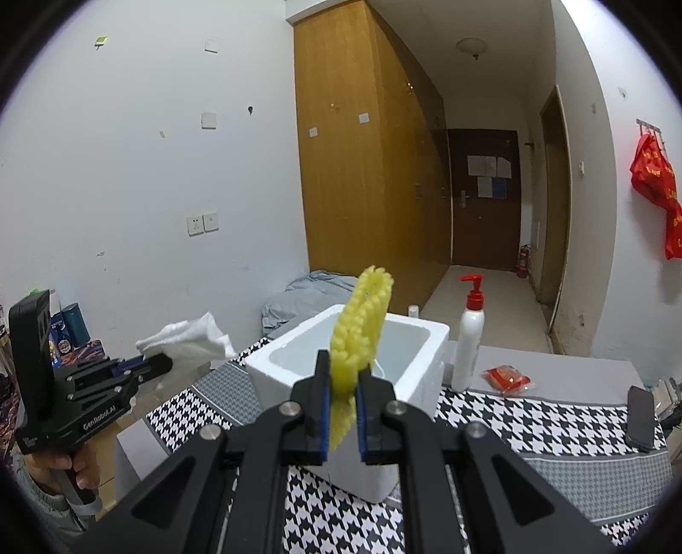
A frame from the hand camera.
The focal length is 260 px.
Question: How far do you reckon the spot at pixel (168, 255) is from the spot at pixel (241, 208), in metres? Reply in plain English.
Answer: The distance of the spot at pixel (168, 255) from the spot at pixel (241, 208) is about 0.47 m.

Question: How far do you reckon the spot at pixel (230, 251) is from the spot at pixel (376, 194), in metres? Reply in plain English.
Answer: The distance of the spot at pixel (230, 251) from the spot at pixel (376, 194) is about 0.84 m.

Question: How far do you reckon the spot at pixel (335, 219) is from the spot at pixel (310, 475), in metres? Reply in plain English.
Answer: The distance of the spot at pixel (335, 219) from the spot at pixel (310, 475) is about 1.46 m.

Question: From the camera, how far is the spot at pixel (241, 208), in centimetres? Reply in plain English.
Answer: Relative to the camera, the spot at pixel (241, 208) sits at a depth of 125 cm.

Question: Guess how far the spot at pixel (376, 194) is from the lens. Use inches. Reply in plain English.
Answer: From where the picture was taken, the spot at pixel (376, 194) is about 54 in away.

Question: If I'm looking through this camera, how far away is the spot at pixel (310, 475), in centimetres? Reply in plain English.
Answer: The depth of the spot at pixel (310, 475) is 27 cm.

